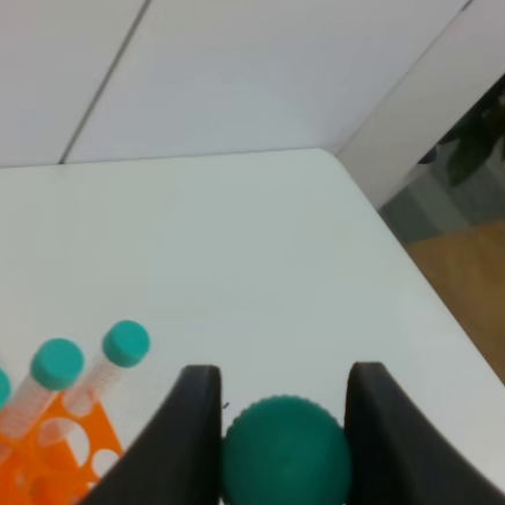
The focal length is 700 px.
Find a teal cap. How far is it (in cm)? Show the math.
Location: (285, 460)
Endpoints: (222, 457), (350, 457)
Size in pixels = 350 - 222 = 128 px
Actual size ≈ 2.0 cm
Distance = focal length * actual size / size in pixels = 700 * 2.0 / 128 = 10.9 cm
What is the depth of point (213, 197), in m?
0.60
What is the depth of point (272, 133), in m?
0.68
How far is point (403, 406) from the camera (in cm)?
10.3
